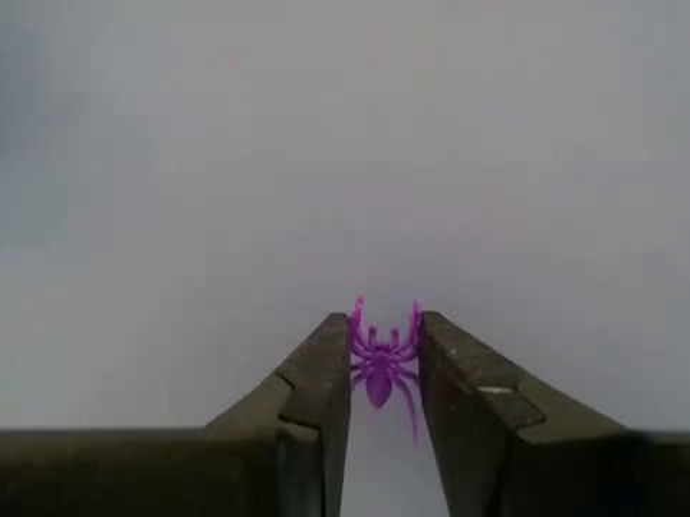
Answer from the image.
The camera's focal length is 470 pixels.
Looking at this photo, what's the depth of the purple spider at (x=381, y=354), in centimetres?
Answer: 11.9 centimetres
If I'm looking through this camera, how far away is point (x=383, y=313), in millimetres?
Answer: 124 millimetres
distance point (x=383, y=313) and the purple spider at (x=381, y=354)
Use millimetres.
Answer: 11 millimetres
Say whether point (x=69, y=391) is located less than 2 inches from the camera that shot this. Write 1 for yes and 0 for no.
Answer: 0
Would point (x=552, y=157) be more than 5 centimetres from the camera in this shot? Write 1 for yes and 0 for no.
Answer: 1
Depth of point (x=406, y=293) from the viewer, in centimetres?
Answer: 12.3 centimetres
